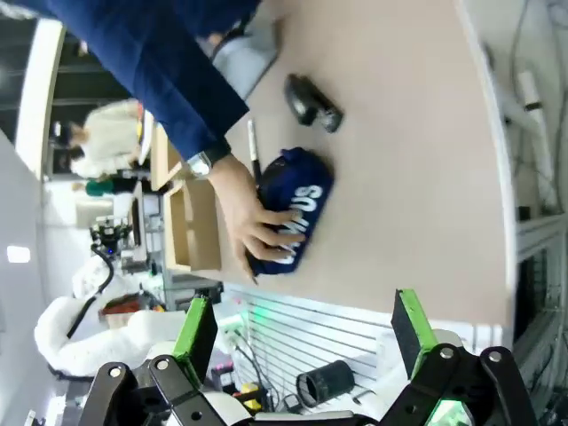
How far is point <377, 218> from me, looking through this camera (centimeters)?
37.8 centimeters.
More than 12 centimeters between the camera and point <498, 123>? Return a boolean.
True
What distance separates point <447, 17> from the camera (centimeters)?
26.0 centimeters.
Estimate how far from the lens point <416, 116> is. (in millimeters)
316 millimeters.
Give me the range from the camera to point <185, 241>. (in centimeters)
97.9 centimeters.
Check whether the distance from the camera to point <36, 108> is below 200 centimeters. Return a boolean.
False
